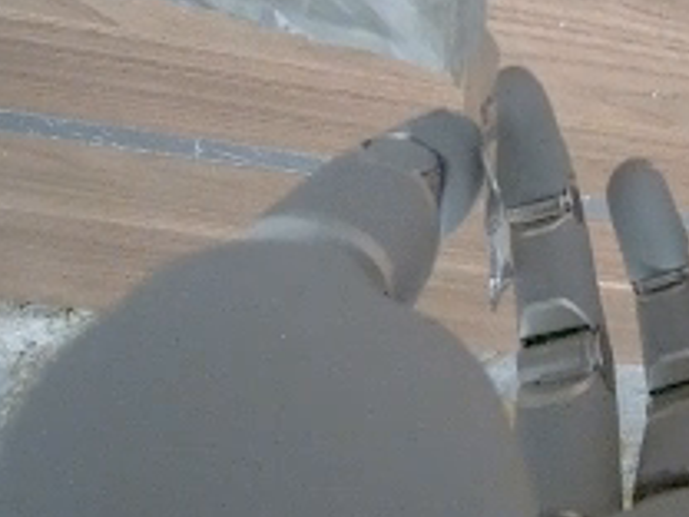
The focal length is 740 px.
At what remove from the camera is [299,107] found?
33.6 cm

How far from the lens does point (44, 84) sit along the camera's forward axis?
0.356 m

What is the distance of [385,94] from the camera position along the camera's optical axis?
0.315m

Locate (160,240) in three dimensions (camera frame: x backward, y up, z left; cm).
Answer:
(-48.8, 0.8, 9.9)

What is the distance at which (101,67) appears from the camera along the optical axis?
336 millimetres

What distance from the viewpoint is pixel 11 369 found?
614 millimetres

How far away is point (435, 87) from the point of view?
11.94 inches

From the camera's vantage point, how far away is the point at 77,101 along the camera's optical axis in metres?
0.363

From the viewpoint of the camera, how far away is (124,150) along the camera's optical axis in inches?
15.54

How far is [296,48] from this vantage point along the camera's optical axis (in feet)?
0.979
